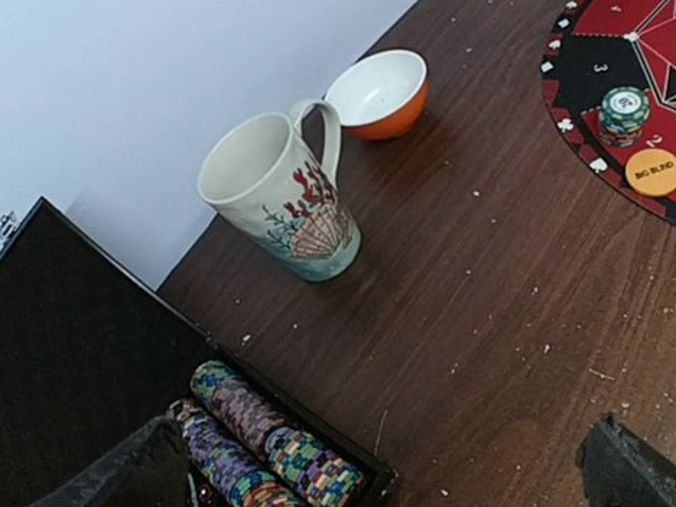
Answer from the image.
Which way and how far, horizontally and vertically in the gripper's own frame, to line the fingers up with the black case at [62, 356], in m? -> 0.283 meters left, then 0.183 meters down.
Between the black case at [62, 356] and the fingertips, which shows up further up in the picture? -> The black case at [62, 356].
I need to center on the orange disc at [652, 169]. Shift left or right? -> Right.
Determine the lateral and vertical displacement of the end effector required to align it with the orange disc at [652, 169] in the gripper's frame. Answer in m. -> 0.219 meters right, then 0.038 meters down.
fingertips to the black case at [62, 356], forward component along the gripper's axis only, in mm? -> 196 millimeters.
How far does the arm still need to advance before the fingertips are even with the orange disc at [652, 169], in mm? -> 276 millimeters.
